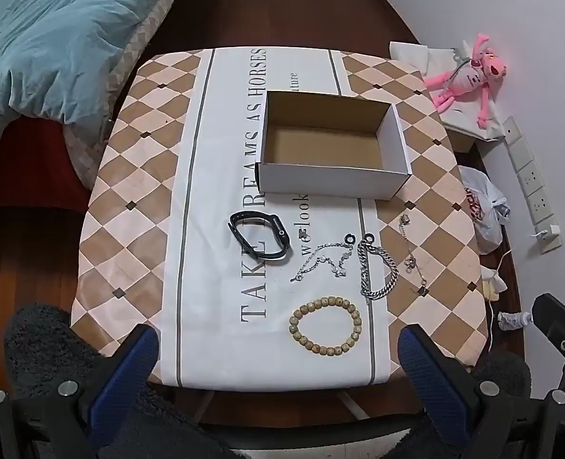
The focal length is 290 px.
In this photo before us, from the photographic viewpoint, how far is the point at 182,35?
1194 millimetres

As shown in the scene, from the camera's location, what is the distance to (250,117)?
42.2cm

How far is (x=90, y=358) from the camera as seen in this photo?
10.03 inches

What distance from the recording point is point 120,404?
6.7cm

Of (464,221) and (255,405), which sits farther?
(255,405)

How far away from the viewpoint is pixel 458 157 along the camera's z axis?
2.995 feet

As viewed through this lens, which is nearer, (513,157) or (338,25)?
(513,157)

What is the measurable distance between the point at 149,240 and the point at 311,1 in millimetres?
1781

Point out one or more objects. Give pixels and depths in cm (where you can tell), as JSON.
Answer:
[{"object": "checkered tablecloth", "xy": [130, 222], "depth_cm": 35.2}, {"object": "thin charm chain", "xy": [411, 259]}, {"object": "wooden bead bracelet", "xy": [325, 325]}, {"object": "thin silver chain", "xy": [322, 256]}, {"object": "chunky silver bracelet", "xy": [377, 269]}, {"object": "black smart band", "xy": [260, 235]}]

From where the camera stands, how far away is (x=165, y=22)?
1.25 meters

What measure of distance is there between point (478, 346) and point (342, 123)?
1.229 feet

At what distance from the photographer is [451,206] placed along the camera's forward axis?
38.4cm

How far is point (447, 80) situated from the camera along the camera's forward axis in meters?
0.79

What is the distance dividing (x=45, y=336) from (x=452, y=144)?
3.730 ft

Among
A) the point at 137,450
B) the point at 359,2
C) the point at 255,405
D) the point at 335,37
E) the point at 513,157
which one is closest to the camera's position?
the point at 137,450

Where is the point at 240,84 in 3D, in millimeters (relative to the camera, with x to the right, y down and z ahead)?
(-70, -248, 449)

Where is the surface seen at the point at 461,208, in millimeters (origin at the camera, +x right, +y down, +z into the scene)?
(272, -35, 383)

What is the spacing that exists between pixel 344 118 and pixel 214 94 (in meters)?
0.22
